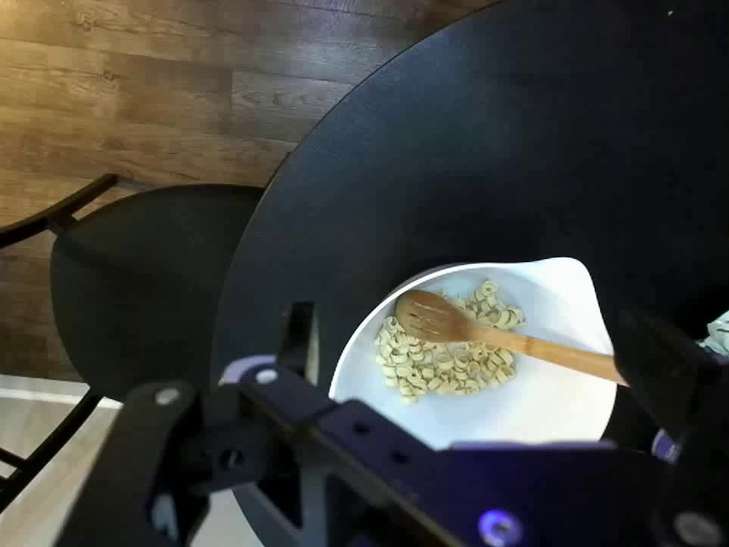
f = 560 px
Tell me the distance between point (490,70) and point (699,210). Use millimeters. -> 304 mm
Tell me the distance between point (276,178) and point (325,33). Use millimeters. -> 798 mm
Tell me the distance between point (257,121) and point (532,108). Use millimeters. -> 911 mm
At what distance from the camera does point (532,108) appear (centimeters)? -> 61.7 cm
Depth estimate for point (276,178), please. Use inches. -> 25.1 in
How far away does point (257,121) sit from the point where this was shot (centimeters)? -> 138.4 cm
